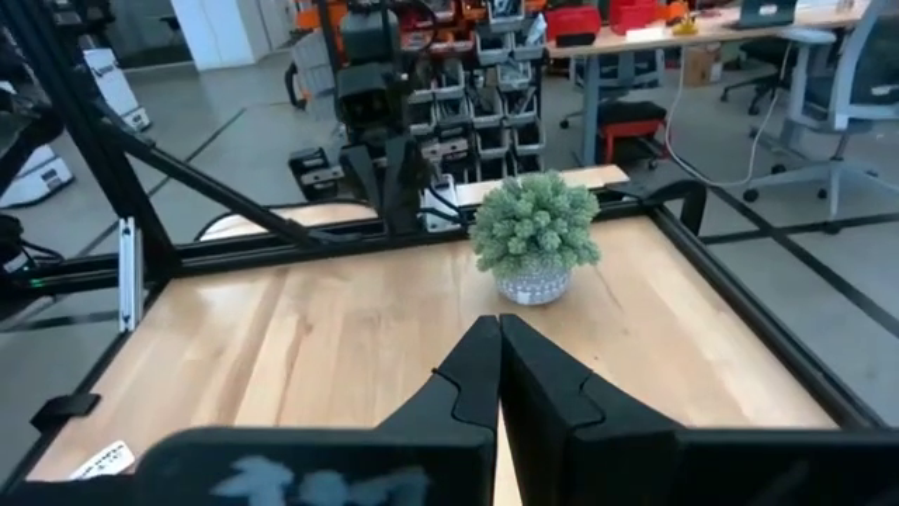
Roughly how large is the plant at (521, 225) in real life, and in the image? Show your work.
True size ≈ 13.2 cm
Edge pixels: (471, 232), (594, 216)
Size in the image = √((594 − 471)² + (232 − 216)²) = 124 px
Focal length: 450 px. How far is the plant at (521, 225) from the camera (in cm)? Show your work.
Depth = focal length × true size / size in the image = 450 × 13.2 / 124 = 47.9 cm
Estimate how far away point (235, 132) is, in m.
3.75
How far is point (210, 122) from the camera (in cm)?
382.0
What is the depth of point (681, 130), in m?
2.89
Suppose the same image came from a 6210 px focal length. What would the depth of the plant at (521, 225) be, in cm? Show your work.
Depth = focal length × true size / size in the image = 6210 × 13.2 / 124 = 661.1 cm
